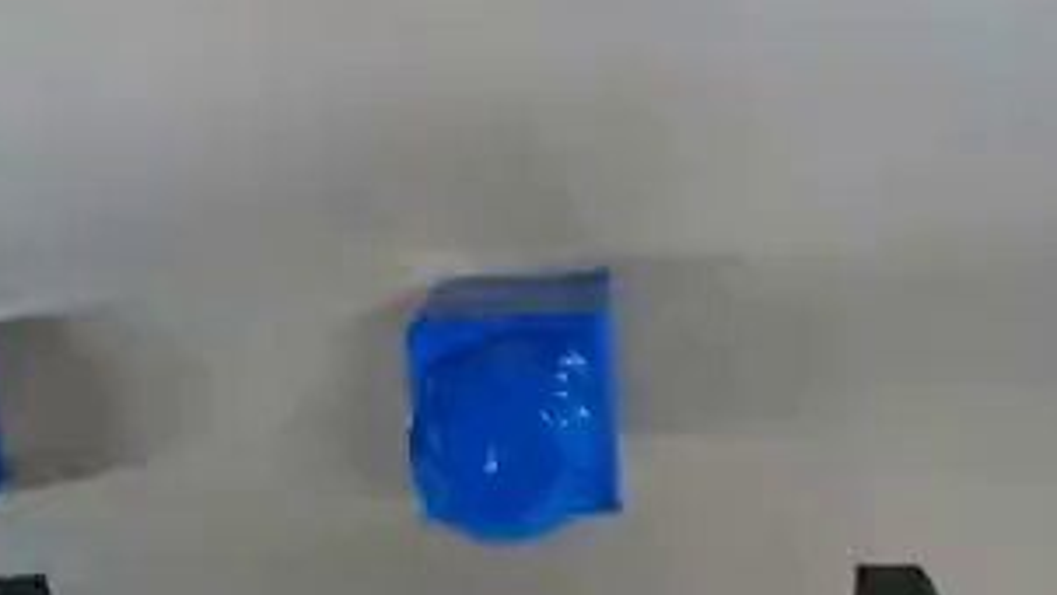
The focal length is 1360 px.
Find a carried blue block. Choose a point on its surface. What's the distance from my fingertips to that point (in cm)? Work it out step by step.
Where the fingertips would meet: pixel (469, 578), depth ~ 15.6 cm
Carried blue block: pixel (512, 439), depth ~ 22.0 cm
Forward = object depth - fingertip depth = 22.0 - 15.6 = 6.4 cm
Right of the fingertips ~ 0.4 cm
Down from the fingertips ~ 0.0 cm
Straight-line distance = sqrt(forward**2 + right**2 + down**2) = sqrt(6.4**2 + 0.4**2 + 0.0**2) = 6.4 cm
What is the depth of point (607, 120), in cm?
26.6
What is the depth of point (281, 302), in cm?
27.3
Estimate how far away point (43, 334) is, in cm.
27.7
